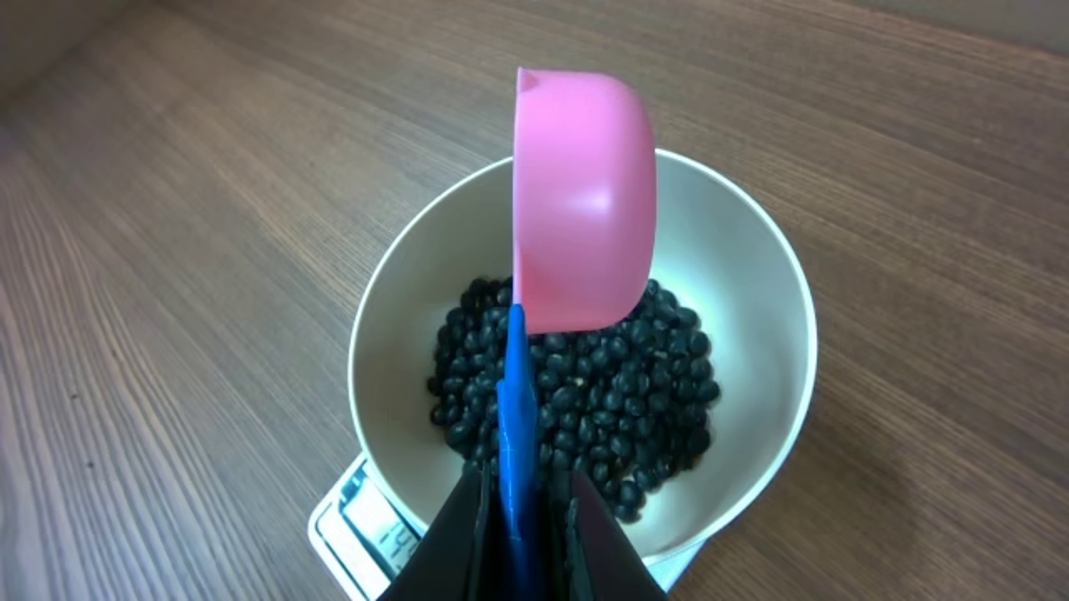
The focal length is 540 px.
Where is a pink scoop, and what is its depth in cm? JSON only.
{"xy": [585, 169], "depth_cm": 12.9}
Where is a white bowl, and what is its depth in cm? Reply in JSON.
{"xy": [725, 261], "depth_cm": 22.1}
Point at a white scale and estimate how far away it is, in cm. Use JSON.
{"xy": [361, 536], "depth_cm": 26.4}
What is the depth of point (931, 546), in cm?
22.0
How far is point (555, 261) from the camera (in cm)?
13.2
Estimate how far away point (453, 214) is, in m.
0.24
